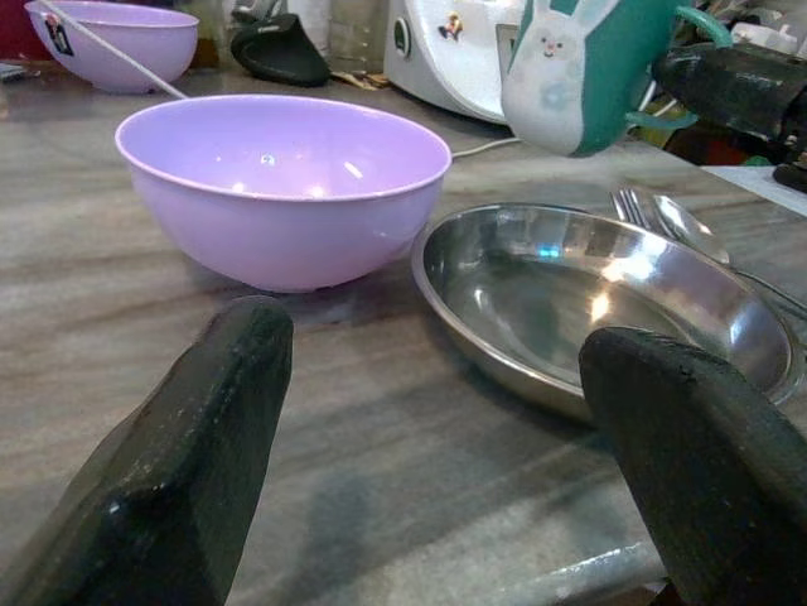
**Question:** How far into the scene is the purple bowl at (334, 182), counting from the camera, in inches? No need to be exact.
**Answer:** It's about 11 in away.

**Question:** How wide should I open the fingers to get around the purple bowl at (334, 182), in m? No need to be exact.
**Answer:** Approximately 0.12 m.

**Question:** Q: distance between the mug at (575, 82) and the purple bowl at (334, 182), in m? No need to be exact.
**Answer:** About 0.13 m apart.

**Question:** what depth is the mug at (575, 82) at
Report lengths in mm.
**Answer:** 254 mm, roughly.

